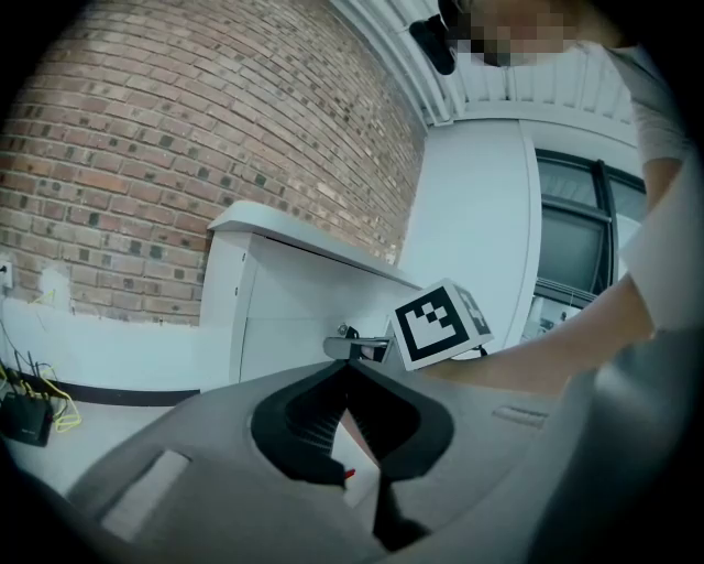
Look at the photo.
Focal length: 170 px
Find the distance between the spot at (x=319, y=349) and the camera. Give it in millimeters.
About 226 mm

Please tell me the depth of the spot at (x=481, y=190) as seen from the camera. Give it in millimeters.
About 1110 mm

Need to know the nearer one: the spot at (x=363, y=344) or the spot at (x=278, y=414).
The spot at (x=278, y=414)

